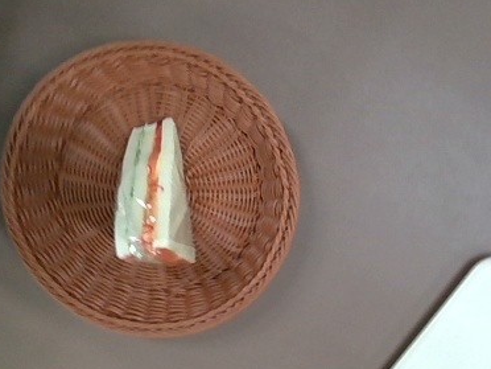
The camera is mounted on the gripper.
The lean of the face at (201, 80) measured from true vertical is 30°.
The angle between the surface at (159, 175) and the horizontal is 40°.
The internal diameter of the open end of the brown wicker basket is 10.7 inches.
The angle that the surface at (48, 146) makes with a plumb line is 32°.
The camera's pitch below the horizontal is 83°.
